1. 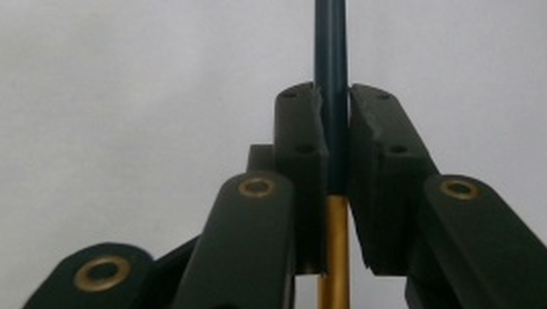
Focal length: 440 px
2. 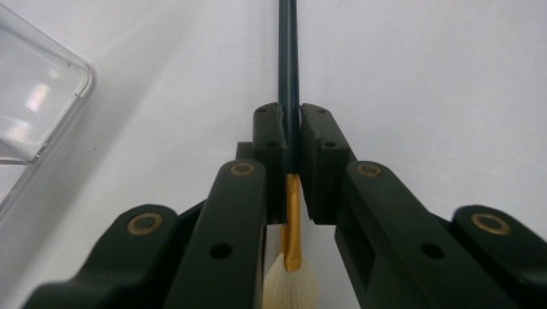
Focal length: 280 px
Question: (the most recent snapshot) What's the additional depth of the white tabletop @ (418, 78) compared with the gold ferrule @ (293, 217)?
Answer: 2.7 cm

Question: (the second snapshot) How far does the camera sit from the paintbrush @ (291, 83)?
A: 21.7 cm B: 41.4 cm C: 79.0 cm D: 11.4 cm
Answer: D

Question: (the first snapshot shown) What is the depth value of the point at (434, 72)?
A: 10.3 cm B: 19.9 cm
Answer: B

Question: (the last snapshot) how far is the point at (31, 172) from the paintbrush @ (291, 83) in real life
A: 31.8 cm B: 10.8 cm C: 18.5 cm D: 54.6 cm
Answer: B

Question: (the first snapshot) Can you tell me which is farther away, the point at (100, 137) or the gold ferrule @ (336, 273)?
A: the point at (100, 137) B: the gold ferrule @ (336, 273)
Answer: A

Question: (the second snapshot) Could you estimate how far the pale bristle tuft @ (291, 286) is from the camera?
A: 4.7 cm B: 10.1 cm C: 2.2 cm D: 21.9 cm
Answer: B

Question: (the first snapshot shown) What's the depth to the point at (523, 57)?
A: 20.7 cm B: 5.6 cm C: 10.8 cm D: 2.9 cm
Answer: A

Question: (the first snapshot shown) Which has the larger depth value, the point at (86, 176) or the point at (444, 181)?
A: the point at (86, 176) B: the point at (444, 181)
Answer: A

